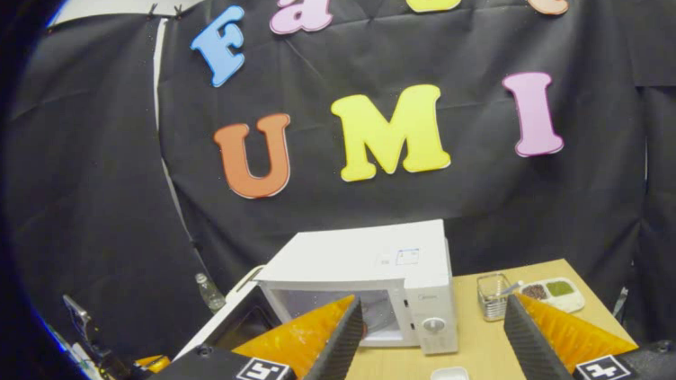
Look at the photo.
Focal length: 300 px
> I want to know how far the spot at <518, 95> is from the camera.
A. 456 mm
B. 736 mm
B. 736 mm
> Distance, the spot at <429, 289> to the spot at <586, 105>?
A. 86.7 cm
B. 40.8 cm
A. 86.7 cm
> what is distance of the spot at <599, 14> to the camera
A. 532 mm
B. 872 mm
A. 532 mm
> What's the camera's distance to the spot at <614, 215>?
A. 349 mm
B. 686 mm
B. 686 mm
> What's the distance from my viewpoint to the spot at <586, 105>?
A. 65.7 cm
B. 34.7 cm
A. 65.7 cm
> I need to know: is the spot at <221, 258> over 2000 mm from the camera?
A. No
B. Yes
A. No
